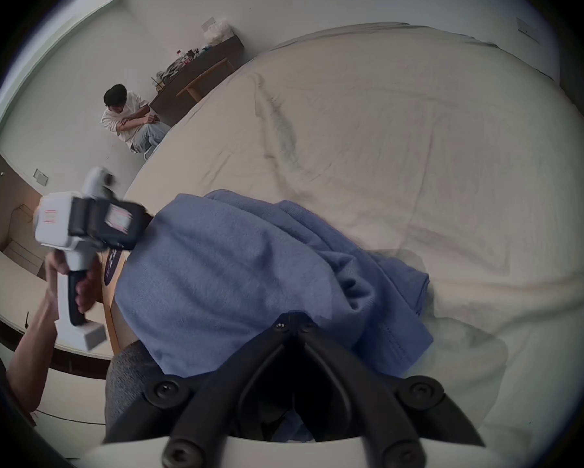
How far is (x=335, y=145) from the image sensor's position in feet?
0.538

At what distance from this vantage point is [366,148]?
148 mm

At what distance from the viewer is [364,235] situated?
118mm

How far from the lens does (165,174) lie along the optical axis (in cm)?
35.6

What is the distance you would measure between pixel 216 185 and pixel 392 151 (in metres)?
0.200

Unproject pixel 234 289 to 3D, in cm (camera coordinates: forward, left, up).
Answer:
(11.6, 3.9, -3.7)

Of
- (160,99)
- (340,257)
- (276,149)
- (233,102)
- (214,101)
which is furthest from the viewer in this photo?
(160,99)

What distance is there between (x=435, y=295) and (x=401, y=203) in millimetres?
67

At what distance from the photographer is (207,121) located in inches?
15.44

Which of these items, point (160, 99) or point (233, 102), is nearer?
point (233, 102)

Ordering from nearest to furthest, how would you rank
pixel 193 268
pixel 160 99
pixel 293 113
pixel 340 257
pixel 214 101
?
pixel 340 257 < pixel 193 268 < pixel 293 113 < pixel 214 101 < pixel 160 99

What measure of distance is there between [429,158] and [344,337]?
149 millimetres

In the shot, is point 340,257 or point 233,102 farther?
point 233,102

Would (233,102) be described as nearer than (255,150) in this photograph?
No

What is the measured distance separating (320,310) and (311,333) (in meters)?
0.014

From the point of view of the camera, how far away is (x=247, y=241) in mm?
125

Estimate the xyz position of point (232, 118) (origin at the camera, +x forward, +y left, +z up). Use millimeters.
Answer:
(313, 120, 232)

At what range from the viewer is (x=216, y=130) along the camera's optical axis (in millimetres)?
318

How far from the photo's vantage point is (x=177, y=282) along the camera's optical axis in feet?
0.400

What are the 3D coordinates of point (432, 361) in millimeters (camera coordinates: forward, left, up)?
(69, -81, -73)

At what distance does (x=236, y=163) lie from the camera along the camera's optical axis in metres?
0.220

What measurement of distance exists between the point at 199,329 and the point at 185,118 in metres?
0.861

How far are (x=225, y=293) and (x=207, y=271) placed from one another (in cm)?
2.3
